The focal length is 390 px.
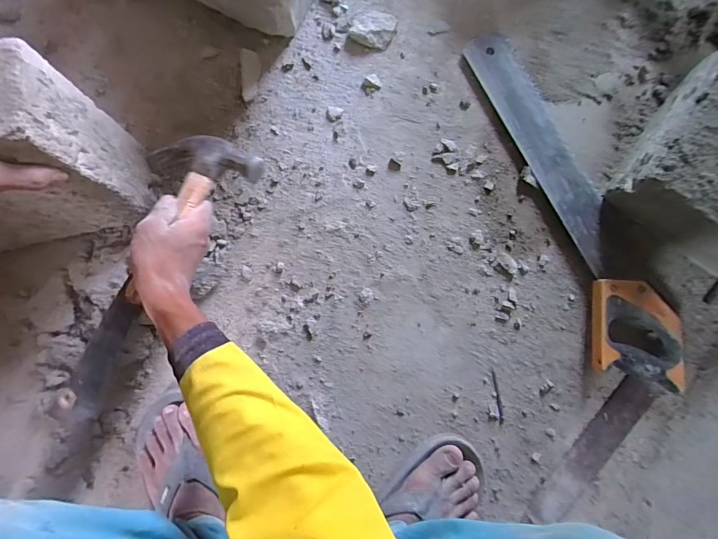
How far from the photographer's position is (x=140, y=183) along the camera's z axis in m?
0.481

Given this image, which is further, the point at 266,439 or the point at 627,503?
the point at 627,503

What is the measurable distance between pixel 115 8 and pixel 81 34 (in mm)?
58

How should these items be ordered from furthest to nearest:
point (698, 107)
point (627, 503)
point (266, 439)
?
point (627, 503) > point (698, 107) > point (266, 439)

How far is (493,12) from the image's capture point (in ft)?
1.758

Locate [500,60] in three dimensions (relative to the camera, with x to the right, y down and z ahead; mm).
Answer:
(193, -286, 533)

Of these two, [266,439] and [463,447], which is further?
[463,447]

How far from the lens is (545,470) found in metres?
0.526

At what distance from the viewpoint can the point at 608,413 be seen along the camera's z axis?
1.709ft

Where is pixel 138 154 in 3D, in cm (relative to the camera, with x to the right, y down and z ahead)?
(-27.8, -14.5, 49.0)

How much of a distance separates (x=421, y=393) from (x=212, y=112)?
47.2 cm

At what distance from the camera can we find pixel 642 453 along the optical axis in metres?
0.516

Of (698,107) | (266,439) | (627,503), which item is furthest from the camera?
(627,503)

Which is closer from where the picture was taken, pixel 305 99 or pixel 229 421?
pixel 229 421

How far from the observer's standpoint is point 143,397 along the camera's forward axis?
0.518 m

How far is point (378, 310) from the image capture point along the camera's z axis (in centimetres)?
53.0

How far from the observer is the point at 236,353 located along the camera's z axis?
1.157ft

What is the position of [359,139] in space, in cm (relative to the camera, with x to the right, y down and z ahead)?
(0.1, -17.7, 53.2)

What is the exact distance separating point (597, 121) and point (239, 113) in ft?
1.610

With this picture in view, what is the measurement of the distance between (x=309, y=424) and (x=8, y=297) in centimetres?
46.8

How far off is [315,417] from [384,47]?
509 mm

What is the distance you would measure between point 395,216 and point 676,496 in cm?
47.3

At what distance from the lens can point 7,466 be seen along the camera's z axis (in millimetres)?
517
